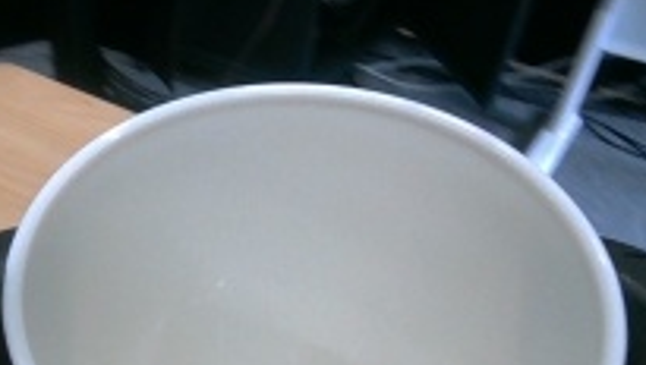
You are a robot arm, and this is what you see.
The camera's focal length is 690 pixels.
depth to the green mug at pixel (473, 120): green mug not found
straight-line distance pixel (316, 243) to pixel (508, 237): 37mm
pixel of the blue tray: not in the image
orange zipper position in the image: no orange zipper in view
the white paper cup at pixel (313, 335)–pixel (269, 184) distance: 39mm
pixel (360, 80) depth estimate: 1947mm
